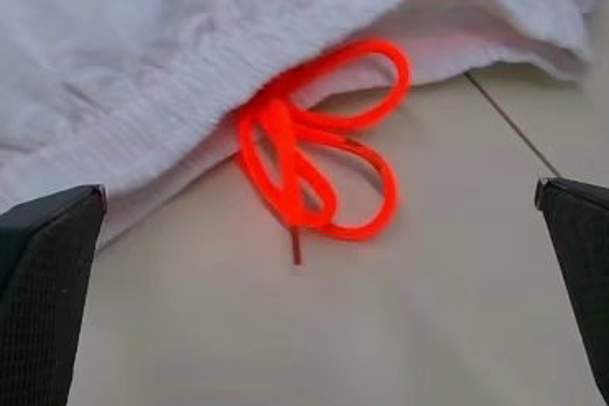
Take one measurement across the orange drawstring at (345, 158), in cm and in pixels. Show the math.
Actual span ~ 6.0 cm
Endpoints: (302, 64), (380, 231)
Span in the image = sqrt((380 - 302)**2 + (231 - 64)**2) = 184 px
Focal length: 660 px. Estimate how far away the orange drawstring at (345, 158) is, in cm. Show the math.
Depth = focal length * actual span / span in the image = 660 * 6.0 / 184 = 21.5 cm
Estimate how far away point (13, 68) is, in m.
0.188
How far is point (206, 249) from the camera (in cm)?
19.1
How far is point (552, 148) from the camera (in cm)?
24.9
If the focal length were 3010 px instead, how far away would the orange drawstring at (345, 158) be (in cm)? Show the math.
Depth = focal length * actual span / span in the image = 3010 * 6.0 / 184 = 98.2 cm
